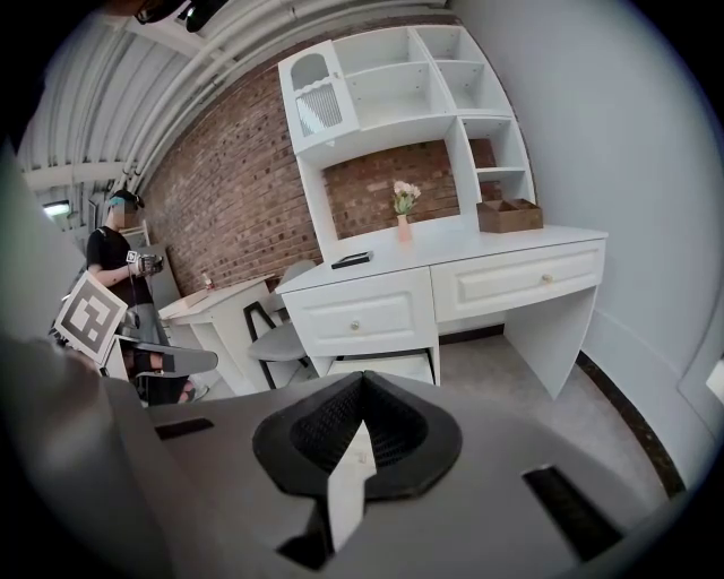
Query: How far would I have to move to get from the surface at (319,256) to the surface at (287,224) in a straight line? A rough figure will do. Answer in a sentence.
Result: distance from the surface at (319,256) to the surface at (287,224) is roughly 310 mm
Query: How far away does the surface at (287,224) sit from the point where this was shot? A rough figure will do. Answer in a sentence.
Result: The range from the camera to the surface at (287,224) is 1052 mm.
Query: How long would a straight line from the surface at (511,258) to the surface at (294,235) be? A rough figure will do. Answer in a sentence.
Result: Between the surface at (511,258) and the surface at (294,235), the distance is 1137 mm.
